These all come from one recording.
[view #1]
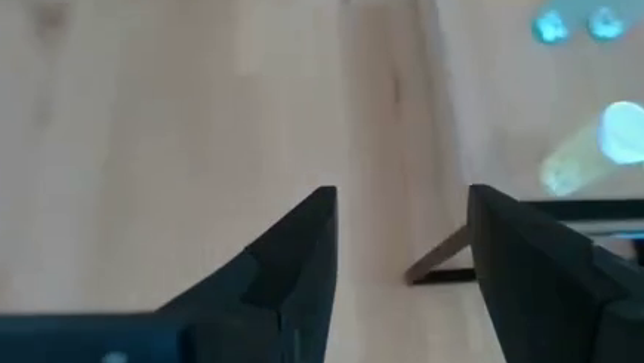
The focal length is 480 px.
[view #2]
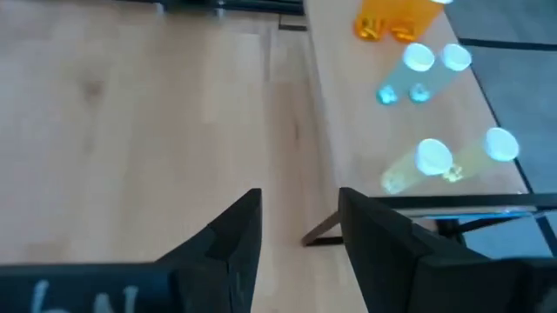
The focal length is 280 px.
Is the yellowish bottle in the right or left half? Right.
